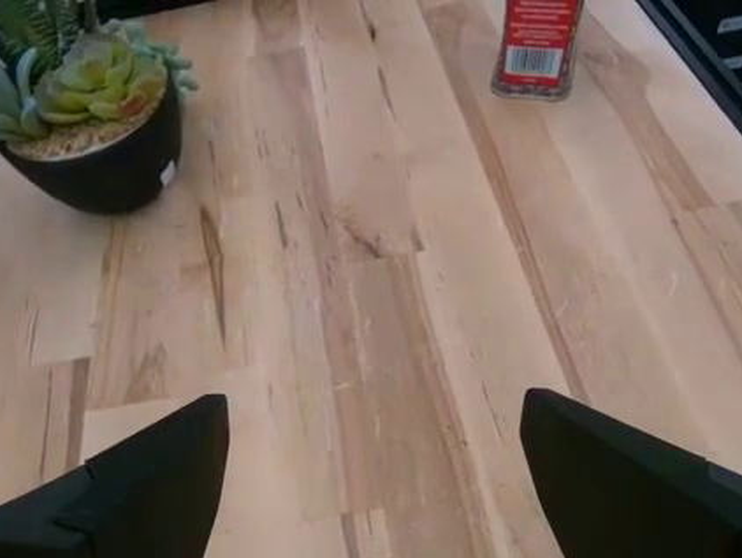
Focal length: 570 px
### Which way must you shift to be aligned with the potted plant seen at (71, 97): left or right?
left

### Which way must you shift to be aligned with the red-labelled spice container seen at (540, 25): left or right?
right

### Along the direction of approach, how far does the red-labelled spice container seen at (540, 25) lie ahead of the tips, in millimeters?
255

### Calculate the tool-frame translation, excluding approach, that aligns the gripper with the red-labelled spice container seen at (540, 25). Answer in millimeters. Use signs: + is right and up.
[107, 103]

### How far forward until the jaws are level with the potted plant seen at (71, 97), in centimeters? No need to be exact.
20

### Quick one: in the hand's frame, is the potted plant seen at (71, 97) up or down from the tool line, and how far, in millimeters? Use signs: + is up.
65

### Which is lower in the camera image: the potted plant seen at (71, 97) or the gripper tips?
the gripper tips

